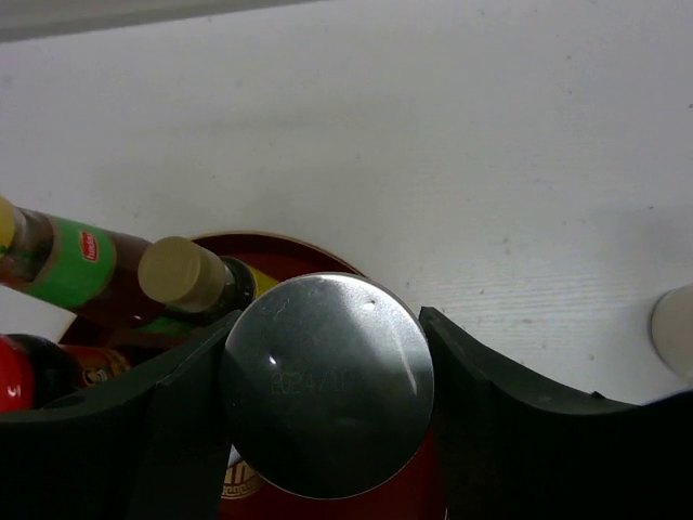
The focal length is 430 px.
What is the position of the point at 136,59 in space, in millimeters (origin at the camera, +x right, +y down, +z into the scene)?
(-202, -196, 403)

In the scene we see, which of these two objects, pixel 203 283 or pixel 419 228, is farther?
pixel 419 228

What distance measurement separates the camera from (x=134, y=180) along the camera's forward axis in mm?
369

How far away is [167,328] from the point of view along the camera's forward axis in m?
0.261

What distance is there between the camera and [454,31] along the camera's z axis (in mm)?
365

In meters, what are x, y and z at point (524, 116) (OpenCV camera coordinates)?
(0.140, -0.117, 0.336)

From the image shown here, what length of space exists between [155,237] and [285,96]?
0.164m

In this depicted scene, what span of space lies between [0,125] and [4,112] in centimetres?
1.4

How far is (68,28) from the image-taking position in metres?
0.431

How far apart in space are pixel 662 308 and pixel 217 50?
416 millimetres

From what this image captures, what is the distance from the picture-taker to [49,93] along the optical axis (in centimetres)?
40.7

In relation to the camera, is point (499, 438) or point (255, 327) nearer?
point (499, 438)

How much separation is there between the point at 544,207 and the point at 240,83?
0.277 m

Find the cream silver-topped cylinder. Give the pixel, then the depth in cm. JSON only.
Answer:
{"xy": [325, 386], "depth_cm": 10.4}

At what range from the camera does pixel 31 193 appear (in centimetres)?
38.0

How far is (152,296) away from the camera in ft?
0.564

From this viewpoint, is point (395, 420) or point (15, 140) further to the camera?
point (15, 140)

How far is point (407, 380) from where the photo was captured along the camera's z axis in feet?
0.340
